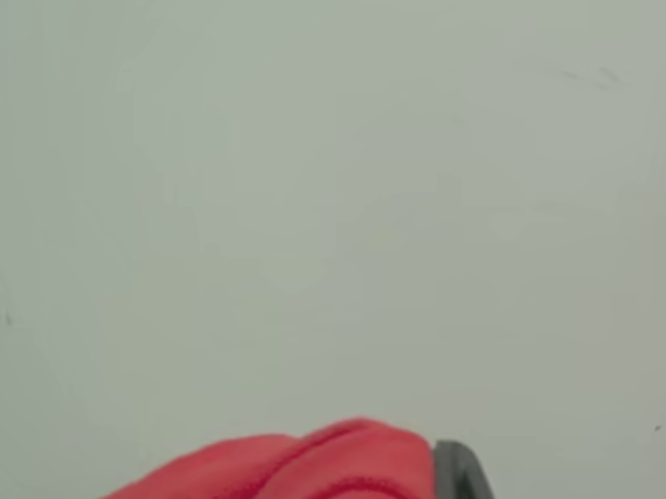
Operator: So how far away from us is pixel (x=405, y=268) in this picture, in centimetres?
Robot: 59.0 cm.
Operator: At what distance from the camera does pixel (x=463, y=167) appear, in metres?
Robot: 0.592 m.
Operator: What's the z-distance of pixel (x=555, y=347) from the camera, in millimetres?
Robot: 607 mm.
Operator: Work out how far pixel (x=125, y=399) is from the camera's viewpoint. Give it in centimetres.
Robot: 56.8 cm.
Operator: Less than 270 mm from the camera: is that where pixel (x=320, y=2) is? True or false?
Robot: False.
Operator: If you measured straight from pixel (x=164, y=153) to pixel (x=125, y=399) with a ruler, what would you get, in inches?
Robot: 6.9 in.
